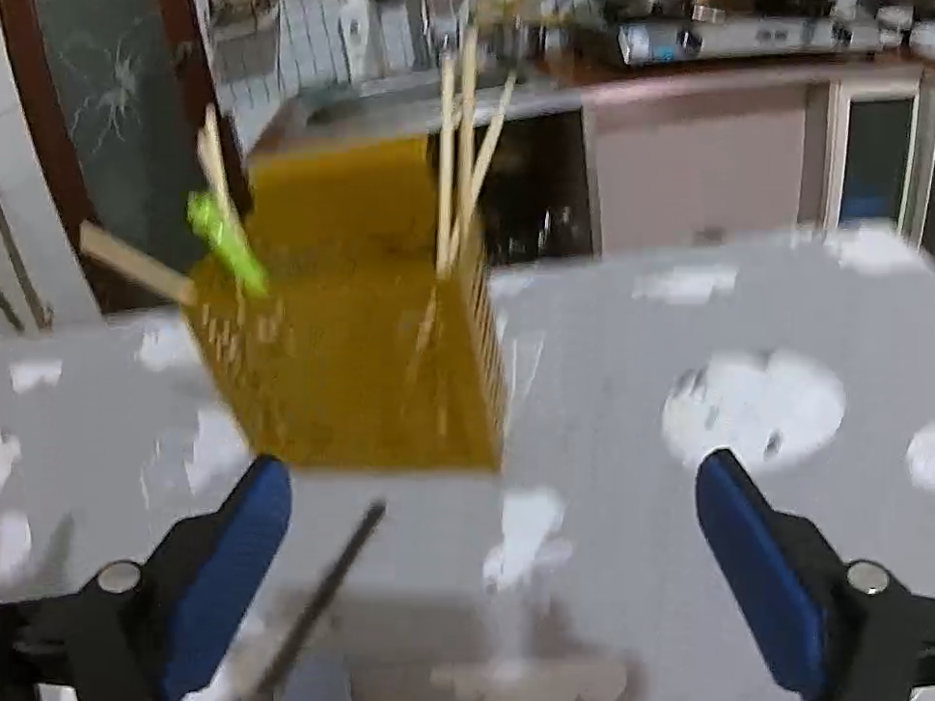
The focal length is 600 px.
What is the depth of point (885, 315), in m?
0.367
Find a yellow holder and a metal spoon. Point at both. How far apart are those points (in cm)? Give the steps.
Yellow holder: pixel (359, 374), depth ≈ 28.3 cm
Metal spoon: pixel (287, 654), depth ≈ 22.7 cm
Difference across the image ≈ 13.1 cm
Depth difference = 28.3 − 22.7 = 5.6 cm
Straight-line distance = √(difference across the image² + depth difference²) = √(13.1² + 5.6²) = 14.2 cm
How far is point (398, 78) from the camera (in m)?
1.352
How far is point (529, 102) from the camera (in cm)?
99.4
